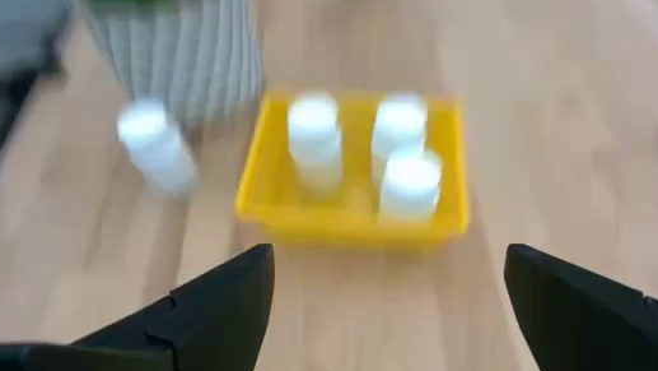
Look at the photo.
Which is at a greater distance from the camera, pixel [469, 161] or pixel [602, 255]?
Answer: pixel [469, 161]
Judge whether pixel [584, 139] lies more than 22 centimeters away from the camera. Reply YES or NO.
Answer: YES
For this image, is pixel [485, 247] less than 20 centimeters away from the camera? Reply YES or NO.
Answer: NO
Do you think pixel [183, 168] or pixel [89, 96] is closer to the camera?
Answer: pixel [183, 168]
